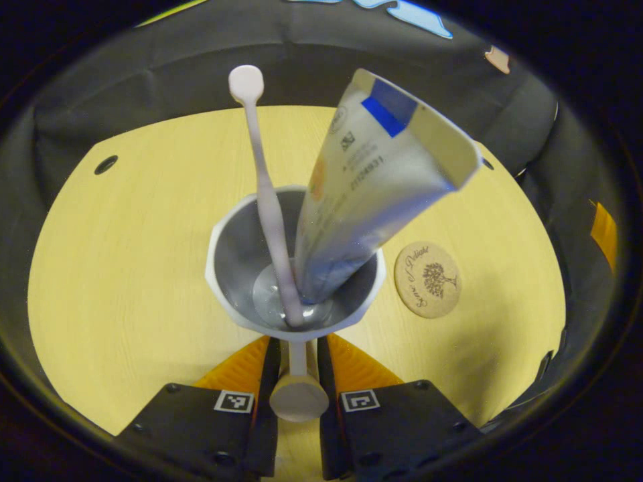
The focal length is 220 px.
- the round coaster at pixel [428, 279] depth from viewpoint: 213 mm
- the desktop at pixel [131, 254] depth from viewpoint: 168 mm
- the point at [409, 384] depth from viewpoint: 66 mm
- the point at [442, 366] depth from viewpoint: 170 mm
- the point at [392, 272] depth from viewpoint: 215 mm
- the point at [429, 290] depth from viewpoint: 207 mm
